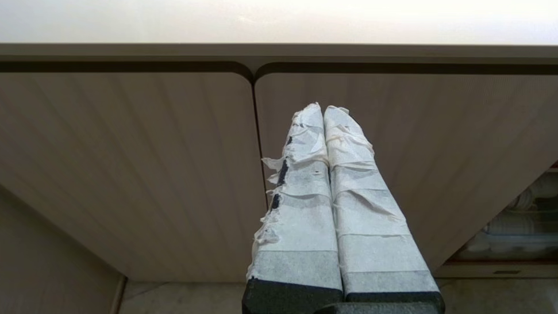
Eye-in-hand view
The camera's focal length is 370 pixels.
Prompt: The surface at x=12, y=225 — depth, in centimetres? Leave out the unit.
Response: 70.1

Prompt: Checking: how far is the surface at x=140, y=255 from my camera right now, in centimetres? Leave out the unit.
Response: 91.0

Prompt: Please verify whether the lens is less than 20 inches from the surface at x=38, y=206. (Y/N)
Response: N

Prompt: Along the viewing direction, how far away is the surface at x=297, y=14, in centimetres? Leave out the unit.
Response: 36.9

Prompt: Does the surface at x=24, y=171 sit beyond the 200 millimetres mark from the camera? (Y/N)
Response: Y

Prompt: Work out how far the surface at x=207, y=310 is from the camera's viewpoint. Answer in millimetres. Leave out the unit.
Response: 1098

